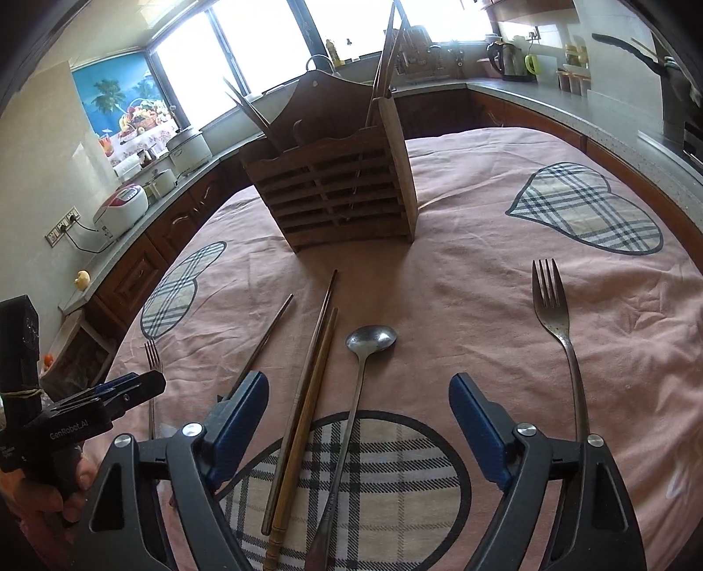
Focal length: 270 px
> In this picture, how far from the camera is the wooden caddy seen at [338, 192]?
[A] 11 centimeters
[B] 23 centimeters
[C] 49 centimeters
[B]
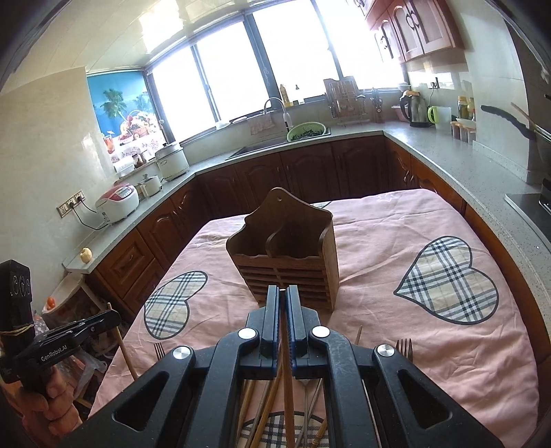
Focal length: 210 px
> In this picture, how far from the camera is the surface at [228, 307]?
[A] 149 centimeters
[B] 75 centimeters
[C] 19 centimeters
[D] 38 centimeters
[D]
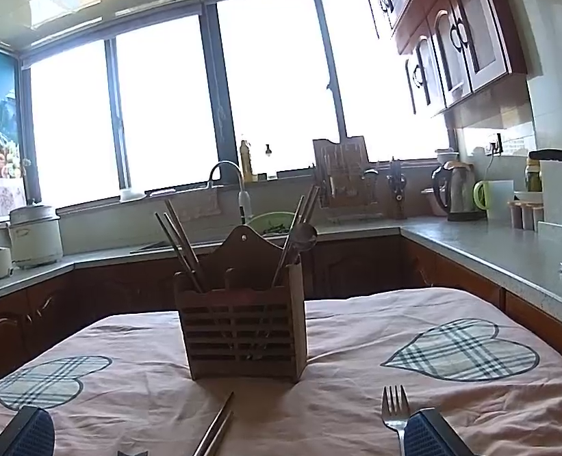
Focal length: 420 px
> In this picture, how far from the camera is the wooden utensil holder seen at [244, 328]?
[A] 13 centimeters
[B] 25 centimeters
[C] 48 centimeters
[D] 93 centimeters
[C]
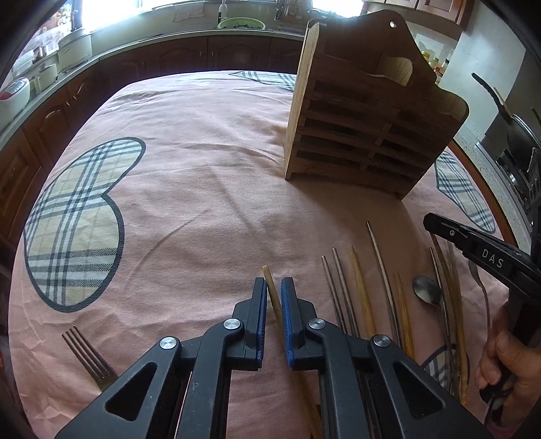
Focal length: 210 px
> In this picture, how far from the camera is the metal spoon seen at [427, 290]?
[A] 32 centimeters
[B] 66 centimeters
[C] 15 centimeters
[C]
